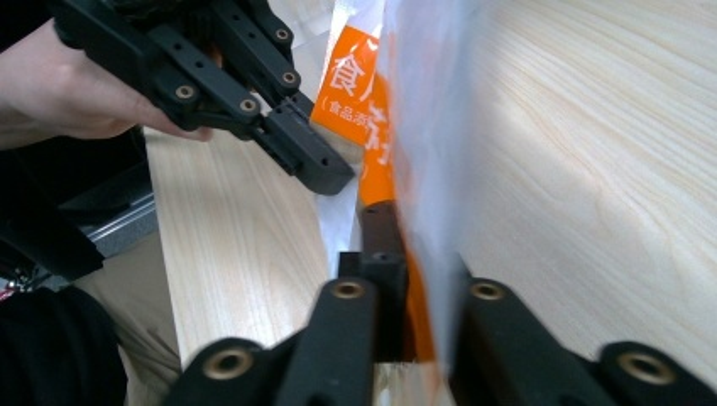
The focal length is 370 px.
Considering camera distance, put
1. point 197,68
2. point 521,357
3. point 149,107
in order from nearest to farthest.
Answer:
1. point 521,357
2. point 197,68
3. point 149,107

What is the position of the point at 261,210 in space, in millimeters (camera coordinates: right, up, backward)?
(-68, -5, -259)

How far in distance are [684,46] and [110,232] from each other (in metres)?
1.42

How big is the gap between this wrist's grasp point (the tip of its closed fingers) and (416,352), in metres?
0.04

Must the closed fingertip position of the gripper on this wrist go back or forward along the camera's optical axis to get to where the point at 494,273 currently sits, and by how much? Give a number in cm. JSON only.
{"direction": "forward", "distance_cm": 8.0}

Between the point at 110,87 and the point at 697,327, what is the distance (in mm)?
287

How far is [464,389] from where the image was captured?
0.07 metres

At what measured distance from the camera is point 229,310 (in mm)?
221

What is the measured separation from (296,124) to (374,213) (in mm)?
70

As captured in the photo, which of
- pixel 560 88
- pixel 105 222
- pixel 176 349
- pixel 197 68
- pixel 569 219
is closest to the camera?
pixel 197 68

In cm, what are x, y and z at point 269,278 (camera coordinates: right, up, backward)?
(-5.4, -4.6, -22.6)

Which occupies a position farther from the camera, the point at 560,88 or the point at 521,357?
the point at 560,88

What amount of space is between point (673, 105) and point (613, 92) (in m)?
0.03

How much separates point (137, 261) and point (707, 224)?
44.0 cm

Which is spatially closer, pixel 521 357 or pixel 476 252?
pixel 521 357

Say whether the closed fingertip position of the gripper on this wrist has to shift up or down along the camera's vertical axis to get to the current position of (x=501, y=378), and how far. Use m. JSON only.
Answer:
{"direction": "down", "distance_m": 0.018}

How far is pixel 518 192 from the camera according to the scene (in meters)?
0.21

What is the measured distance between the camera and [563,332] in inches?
6.63

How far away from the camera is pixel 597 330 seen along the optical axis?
0.17m

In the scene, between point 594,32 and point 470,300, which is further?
point 594,32

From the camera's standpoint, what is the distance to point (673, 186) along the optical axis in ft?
0.63

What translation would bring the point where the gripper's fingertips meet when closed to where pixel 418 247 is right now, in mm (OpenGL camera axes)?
(5, -4, 29)

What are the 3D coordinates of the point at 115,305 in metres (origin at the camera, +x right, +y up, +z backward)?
(-0.232, -0.098, -0.350)

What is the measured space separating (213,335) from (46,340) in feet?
0.63

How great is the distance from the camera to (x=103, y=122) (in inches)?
7.88

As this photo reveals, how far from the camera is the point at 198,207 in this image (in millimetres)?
277

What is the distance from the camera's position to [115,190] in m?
1.20
